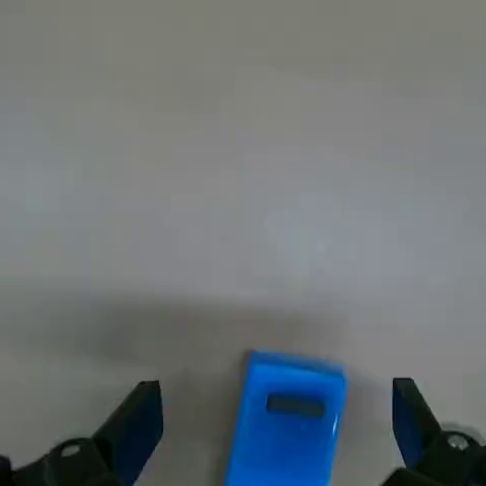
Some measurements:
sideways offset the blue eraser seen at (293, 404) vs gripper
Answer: 0.4 cm right
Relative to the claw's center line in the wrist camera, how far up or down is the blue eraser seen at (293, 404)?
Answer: 2.8 cm down
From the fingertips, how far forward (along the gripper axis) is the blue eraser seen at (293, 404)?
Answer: 3.4 cm
